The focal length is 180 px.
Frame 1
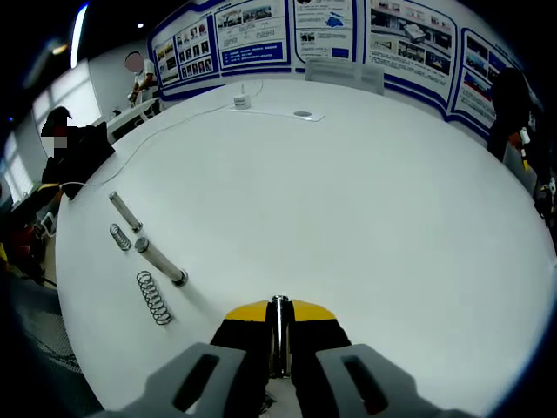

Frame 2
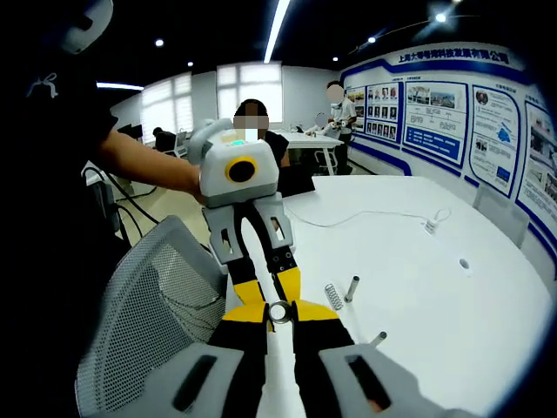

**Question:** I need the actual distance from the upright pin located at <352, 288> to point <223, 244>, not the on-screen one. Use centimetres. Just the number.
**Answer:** 21.9

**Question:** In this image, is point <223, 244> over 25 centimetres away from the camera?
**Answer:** no

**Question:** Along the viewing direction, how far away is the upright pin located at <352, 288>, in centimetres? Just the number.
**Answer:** 26.7

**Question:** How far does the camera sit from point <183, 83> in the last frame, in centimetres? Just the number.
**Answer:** 319.8

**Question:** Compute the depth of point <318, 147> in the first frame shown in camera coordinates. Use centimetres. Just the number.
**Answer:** 26.0

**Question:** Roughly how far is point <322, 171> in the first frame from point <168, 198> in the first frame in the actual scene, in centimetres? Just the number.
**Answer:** 20.0

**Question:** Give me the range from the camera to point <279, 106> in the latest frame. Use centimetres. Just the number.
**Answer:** 398.6

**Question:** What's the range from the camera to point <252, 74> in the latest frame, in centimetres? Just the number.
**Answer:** 345.3

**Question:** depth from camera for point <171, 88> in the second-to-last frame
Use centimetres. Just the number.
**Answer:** 267.7

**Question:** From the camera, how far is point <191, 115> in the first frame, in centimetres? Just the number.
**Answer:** 44.9

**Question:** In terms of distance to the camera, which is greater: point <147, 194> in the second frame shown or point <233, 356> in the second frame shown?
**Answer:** point <147, 194> in the second frame shown

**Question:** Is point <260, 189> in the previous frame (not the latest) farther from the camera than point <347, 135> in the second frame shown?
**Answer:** no

